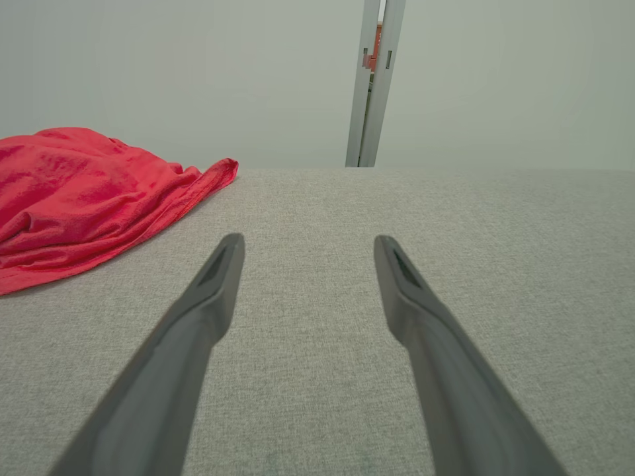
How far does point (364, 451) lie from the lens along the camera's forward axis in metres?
0.17

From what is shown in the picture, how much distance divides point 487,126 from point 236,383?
2.725 ft

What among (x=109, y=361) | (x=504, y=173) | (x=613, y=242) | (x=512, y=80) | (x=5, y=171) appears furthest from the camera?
(x=512, y=80)

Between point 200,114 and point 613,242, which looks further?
point 200,114

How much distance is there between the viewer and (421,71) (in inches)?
27.22

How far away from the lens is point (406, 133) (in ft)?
2.52

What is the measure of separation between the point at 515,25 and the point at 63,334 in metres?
0.90

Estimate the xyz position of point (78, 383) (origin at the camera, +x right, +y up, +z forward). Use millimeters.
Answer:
(-144, -88, 185)

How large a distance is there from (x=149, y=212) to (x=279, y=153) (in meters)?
0.49

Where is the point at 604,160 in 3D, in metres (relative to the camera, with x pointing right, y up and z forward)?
(0.784, 0.211, 0.890)

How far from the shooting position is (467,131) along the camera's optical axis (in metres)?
0.79

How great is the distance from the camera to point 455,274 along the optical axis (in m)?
0.28

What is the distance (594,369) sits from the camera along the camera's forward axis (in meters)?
0.22

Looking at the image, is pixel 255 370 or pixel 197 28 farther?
pixel 197 28

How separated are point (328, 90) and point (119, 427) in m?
0.72

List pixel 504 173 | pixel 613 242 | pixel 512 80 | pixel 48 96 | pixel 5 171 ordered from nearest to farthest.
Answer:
pixel 5 171
pixel 613 242
pixel 504 173
pixel 48 96
pixel 512 80

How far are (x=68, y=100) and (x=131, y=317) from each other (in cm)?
64.1

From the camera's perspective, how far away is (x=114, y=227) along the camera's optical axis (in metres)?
0.27

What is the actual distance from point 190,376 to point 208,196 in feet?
1.06

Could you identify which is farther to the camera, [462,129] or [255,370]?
[462,129]

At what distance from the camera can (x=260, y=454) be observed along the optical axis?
0.555 ft

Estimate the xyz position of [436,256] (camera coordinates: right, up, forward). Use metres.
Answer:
(0.107, -0.016, 0.298)

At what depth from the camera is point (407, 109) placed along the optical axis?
29.00 inches
